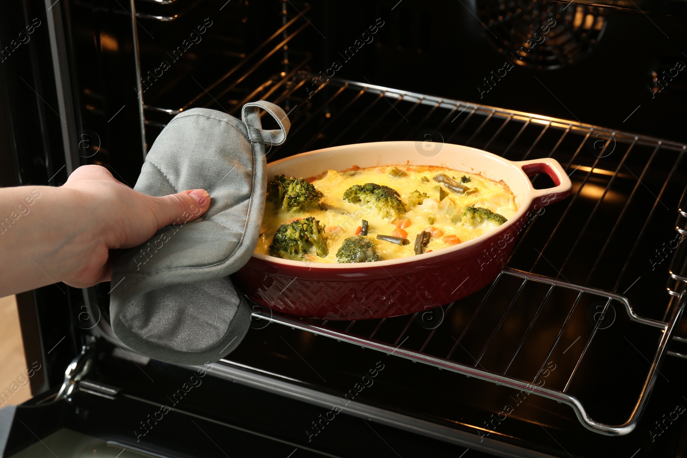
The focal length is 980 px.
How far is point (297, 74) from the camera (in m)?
1.108
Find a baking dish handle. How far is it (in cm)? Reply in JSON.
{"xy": [551, 173], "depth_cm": 86.5}
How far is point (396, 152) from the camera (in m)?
0.920
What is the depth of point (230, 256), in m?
0.721
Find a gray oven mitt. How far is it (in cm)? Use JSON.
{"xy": [201, 249], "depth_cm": 71.5}
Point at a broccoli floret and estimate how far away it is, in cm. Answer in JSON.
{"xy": [376, 199], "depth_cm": 84.9}
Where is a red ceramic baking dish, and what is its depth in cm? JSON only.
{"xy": [410, 271], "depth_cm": 76.1}
